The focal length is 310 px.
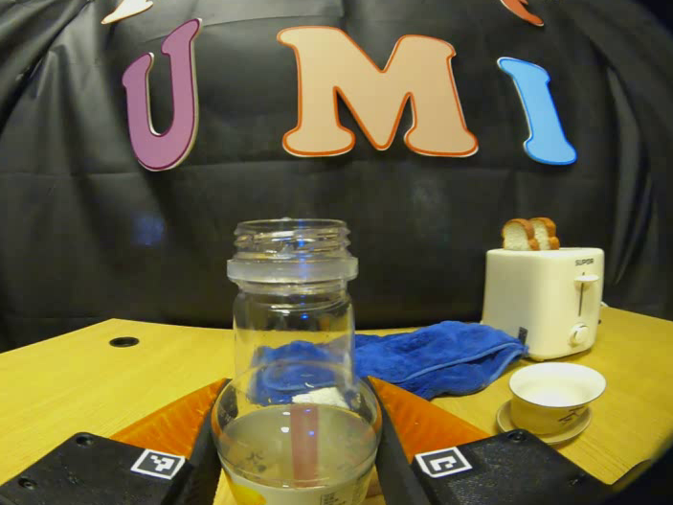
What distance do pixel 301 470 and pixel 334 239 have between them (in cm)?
8.4

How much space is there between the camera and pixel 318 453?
7.5cm

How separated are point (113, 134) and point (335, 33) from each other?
0.544 meters

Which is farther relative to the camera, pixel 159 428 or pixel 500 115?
pixel 500 115

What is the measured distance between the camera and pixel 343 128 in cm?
50.9

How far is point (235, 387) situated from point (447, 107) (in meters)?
0.619

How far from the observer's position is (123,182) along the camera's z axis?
0.514 meters

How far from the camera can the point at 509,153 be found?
540mm

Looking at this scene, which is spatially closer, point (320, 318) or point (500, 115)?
point (320, 318)

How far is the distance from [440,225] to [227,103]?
48.2 cm

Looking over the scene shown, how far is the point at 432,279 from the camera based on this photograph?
0.553 metres

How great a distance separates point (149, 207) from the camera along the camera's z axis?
1.729 ft

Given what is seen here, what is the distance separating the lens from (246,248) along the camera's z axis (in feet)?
0.287

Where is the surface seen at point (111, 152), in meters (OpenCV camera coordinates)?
(-0.482, -0.249, 0.500)

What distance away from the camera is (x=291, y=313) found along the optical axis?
0.278 feet

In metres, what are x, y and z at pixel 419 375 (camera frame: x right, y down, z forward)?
(0.102, 0.163, 0.327)

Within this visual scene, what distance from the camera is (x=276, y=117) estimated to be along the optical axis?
0.508 m

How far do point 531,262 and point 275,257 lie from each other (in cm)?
40.3

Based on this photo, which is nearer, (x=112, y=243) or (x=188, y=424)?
(x=188, y=424)

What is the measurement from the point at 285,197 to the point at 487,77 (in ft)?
1.806

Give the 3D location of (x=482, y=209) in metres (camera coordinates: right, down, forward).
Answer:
(0.287, -0.092, 0.546)
